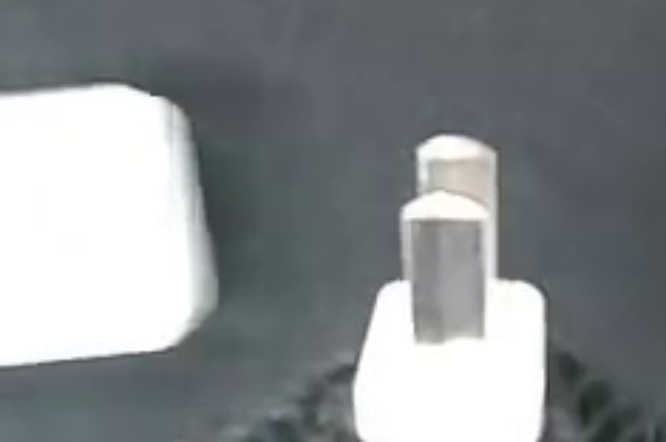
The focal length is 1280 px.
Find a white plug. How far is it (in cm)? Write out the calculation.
Position in the image: (452, 386)
Edge pixels: (355, 423), (539, 435)
Span in pixels = sqrt((539 - 355)^2 + (435 - 423)^2) = 184 px
True span ≈ 1.6 cm
Depth = focal length * true span / span in pixels = 1280 * 1.6 / 184 = 11.1 cm
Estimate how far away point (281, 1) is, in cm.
16.6
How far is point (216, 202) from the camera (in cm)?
16.9
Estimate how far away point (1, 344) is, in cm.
15.1
